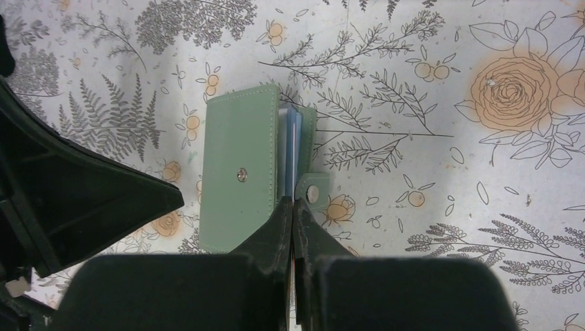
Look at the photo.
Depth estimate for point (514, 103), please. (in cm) 16.1 cm.
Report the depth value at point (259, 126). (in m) 0.174 m.
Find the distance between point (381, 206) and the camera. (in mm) 184 mm.
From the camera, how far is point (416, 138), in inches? 7.0 in.
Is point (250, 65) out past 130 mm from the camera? Yes.
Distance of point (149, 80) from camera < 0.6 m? Yes.
